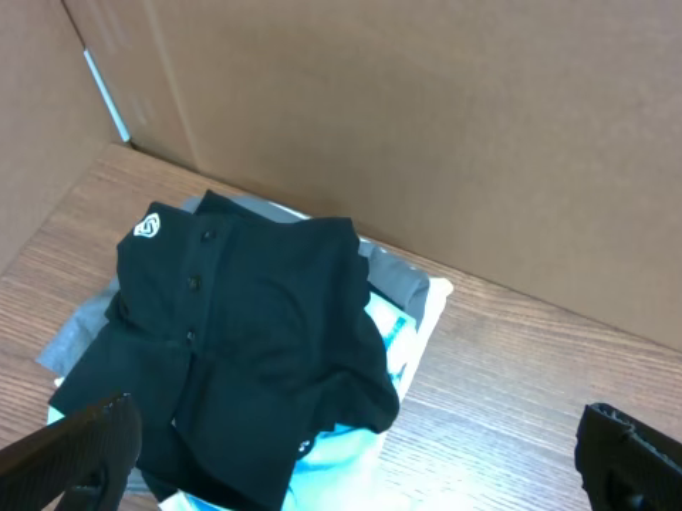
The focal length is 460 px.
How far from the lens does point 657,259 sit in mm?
409

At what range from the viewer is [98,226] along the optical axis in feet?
1.782

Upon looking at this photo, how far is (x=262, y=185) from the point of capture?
0.553m

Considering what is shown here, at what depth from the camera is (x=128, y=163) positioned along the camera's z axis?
58.6 cm

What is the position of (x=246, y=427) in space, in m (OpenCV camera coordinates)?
(-0.063, 0.115, 0.311)

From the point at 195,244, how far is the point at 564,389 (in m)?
0.417

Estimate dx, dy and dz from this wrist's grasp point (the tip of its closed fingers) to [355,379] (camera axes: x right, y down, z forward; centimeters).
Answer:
(0.8, 6.0, 25.5)

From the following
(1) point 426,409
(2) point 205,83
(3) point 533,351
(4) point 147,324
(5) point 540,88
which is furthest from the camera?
(3) point 533,351

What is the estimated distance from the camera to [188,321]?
0.343 meters

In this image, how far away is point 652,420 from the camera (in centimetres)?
49.2

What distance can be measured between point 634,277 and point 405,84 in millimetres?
302

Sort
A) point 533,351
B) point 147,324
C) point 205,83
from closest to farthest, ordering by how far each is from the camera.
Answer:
point 147,324 < point 205,83 < point 533,351

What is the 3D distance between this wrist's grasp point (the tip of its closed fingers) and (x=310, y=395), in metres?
0.250

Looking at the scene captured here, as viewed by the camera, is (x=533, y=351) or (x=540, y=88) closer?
(x=540, y=88)

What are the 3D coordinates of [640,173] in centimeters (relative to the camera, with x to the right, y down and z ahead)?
(22.7, -6.2, 33.8)

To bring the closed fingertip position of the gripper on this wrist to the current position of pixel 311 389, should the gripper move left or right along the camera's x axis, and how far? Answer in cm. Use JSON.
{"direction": "left", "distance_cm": 2.4}

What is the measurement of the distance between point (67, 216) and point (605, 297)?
2.019 ft

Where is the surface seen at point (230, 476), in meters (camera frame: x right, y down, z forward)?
(-0.070, 0.142, 0.297)

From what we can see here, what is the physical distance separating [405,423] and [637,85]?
0.356 m

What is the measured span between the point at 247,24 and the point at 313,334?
0.798ft

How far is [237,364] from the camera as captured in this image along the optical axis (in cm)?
33.0

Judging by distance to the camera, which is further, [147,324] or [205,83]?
[205,83]

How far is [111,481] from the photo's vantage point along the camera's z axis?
87mm

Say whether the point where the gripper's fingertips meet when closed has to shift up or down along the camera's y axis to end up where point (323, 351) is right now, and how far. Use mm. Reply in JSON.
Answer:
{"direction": "down", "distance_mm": 39}

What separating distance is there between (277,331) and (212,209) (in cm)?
14.1

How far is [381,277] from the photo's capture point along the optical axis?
0.410 m

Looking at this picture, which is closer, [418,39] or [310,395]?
[418,39]
